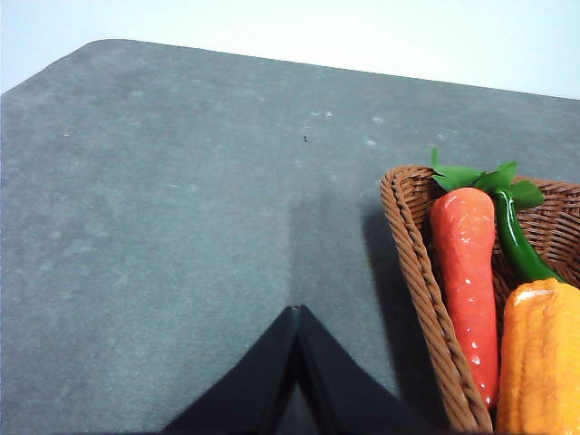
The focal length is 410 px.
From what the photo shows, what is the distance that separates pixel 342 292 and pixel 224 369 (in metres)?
0.098

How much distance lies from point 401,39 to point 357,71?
0.086 meters

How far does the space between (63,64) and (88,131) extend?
0.214m

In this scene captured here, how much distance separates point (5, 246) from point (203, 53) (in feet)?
1.618

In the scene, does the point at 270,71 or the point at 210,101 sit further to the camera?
the point at 270,71

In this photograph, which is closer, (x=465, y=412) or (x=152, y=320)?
(x=465, y=412)

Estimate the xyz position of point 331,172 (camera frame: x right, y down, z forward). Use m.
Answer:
(0.030, -0.046, 0.423)

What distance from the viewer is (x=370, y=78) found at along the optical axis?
688 millimetres

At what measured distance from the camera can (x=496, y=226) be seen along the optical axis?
0.296m

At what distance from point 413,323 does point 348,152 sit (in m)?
0.236

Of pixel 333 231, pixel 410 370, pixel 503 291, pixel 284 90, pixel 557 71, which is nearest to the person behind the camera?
pixel 410 370

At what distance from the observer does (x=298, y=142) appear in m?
0.468

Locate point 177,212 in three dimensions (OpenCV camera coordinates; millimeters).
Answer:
(-103, -4, 340)

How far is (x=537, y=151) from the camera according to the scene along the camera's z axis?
0.530m

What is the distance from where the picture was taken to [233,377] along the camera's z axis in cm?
8.4

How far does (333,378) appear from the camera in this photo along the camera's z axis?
84 millimetres

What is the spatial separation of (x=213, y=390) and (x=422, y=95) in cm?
64.8

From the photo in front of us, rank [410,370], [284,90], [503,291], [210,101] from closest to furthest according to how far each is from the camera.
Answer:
[410,370], [503,291], [210,101], [284,90]

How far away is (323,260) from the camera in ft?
1.036

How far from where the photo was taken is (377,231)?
0.353 meters

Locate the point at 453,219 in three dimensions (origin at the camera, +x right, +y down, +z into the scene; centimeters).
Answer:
(9.8, 0.2, 26.6)

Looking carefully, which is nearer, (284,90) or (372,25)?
(284,90)

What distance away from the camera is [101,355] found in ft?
0.755
